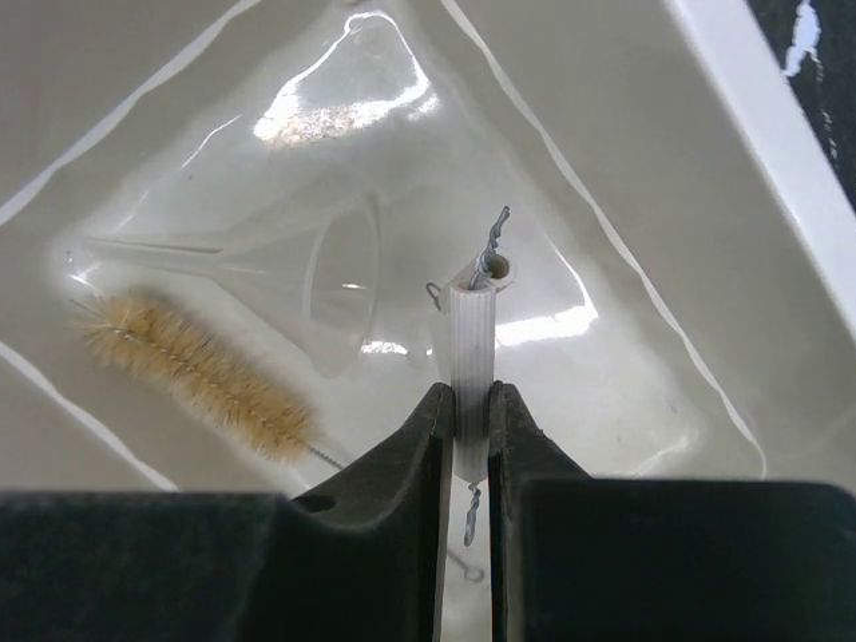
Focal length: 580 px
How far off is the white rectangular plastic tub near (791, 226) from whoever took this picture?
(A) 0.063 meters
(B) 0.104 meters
B
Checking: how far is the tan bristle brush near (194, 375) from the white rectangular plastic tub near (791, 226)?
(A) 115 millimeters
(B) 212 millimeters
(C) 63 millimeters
B
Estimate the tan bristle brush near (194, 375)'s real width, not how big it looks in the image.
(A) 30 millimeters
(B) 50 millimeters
A
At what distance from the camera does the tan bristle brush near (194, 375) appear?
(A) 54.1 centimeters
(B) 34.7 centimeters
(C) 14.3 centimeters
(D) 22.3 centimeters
D
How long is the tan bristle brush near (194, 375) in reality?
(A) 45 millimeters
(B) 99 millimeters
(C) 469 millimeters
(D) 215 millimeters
B
